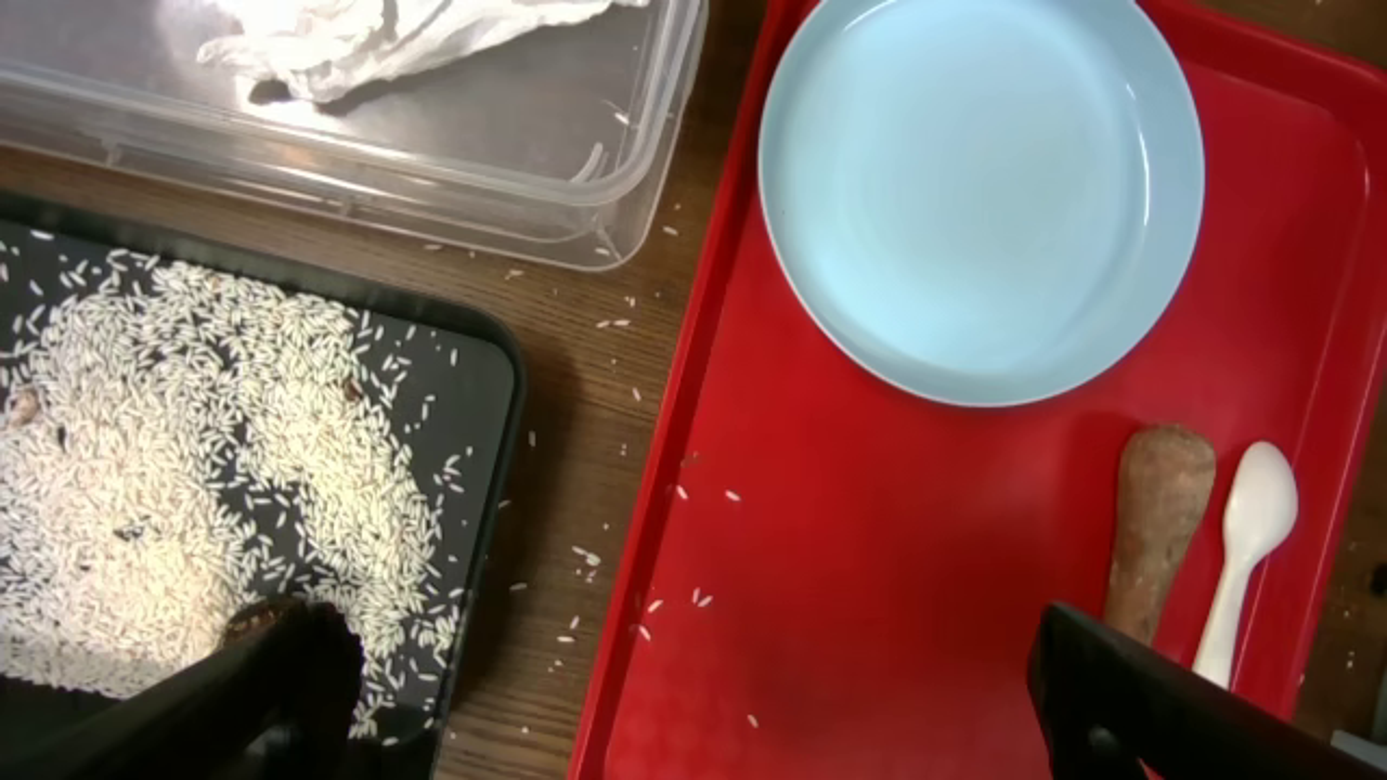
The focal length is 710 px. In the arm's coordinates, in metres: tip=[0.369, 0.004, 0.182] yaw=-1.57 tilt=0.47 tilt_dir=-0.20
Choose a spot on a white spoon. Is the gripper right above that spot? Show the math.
White spoon: at (1260, 516)
Where the gripper would land: (645, 480)
Gap right in the image ≈ 0.268 m
Gap up in the image ≈ -0.017 m
Image right, in the arm's axes = (cos(yaw), sin(yaw)) = (cos(-1.57), sin(-1.57)) = (0.001, -1.000)
Image up, in the arm's axes = (-sin(yaw), cos(yaw)) = (1.000, 0.001)
Move = gap right × image right + gap up × image up = 0.268 × (0.001, -1.000) + (-0.017) × (1.000, 0.001) = (-0.017, -0.268) m
New position = tip + move = (0.369, 0.004) + (-0.017, -0.268) = (0.352, -0.264) m
Length of the move = √((-0.017)² + (-0.268)²) = 0.269 m
Lined up (within 0.02 m)? 0.269 ≥ 0.02, so no
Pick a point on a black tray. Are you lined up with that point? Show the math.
Black tray: at (473, 414)
Where the gripper would land: (645, 480)
Gap right in the image ≈ -0.068 m
Gap up in the image ≈ 0.024 m
Image right, in the arm's axes = (cos(yaw), sin(yaw)) = (cos(-1.57), sin(-1.57)) = (0.001, -1.000)
Image up, in the arm's axes = (-sin(yaw), cos(yaw)) = (1.000, 0.001)
Move = gap right × image right + gap up × image up = -0.068 × (0.001, -1.000) + 0.024 × (1.000, 0.001) = (0.024, 0.068) m
New position = tip + move = (0.369, 0.004) + (0.024, 0.068) = (0.393, 0.072) m
Length of the move = √(0.024² + 0.068²) = 0.072 m
Lined up (within 0.02 m)? 0.072 ≥ 0.02, so no
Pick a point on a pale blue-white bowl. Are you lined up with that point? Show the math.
Pale blue-white bowl: at (984, 148)
Where the gripper would land: (645, 480)
Gap right in the image ≈ 0.139 m
Gap up in the image ≈ 0.138 m
Image right, in the arm's axes = (cos(yaw), sin(yaw)) = (cos(-1.57), sin(-1.57)) = (0.001, -1.000)
Image up, in the arm's axes = (-sin(yaw), cos(yaw)) = (1.000, 0.001)
Move = gap right × image right + gap up × image up = 0.139 × (0.001, -1.000) + 0.138 × (1.000, 0.001) = (0.138, -0.139) m
New position = tip + move = (0.369, 0.004) + (0.138, -0.139) = (0.507, -0.135) m
Length of the move = √(0.138² + (-0.139)²) = 0.196 m
Lined up (within 0.02 m)? 0.196 ≥ 0.02, so no
